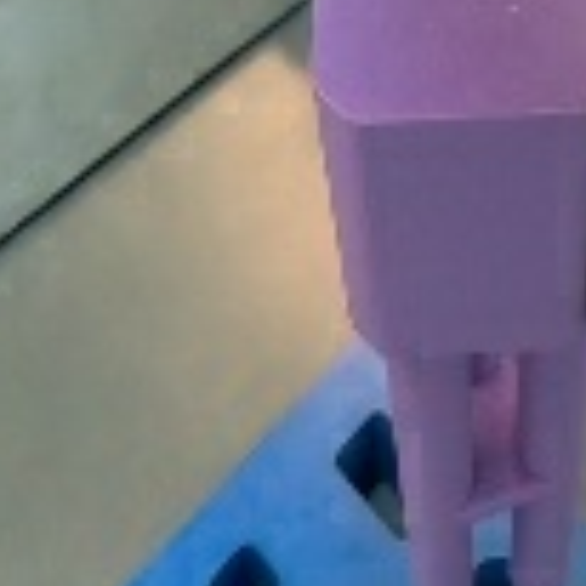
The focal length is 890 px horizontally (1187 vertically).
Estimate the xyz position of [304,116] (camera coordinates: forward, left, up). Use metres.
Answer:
(0.546, -0.009, 0.079)

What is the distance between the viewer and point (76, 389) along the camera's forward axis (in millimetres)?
473

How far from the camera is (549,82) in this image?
10.5cm

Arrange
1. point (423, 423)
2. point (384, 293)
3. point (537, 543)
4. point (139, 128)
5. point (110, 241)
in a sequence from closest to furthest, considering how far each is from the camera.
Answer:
point (384, 293) → point (423, 423) → point (537, 543) → point (110, 241) → point (139, 128)

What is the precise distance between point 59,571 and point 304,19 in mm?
305

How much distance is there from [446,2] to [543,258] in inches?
1.14

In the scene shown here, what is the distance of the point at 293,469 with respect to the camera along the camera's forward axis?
377 millimetres

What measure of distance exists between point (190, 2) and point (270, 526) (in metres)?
0.284

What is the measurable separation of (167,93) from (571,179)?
0.470 metres

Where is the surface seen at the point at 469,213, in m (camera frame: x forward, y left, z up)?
(0.115, -0.023, 0.008)

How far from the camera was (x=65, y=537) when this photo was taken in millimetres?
433

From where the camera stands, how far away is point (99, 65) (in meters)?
0.537

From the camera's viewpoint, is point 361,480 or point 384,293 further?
point 361,480

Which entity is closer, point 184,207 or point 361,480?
point 361,480

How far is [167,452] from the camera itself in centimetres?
44.8

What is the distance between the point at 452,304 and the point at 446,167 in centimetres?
2.1

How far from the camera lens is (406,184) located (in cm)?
11.4

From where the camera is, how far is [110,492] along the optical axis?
0.442 m

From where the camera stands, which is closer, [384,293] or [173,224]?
[384,293]

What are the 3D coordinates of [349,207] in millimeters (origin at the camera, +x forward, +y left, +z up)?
(119, -8, 8)

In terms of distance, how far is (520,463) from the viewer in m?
0.183

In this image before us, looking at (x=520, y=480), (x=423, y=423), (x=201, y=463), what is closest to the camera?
(x=423, y=423)
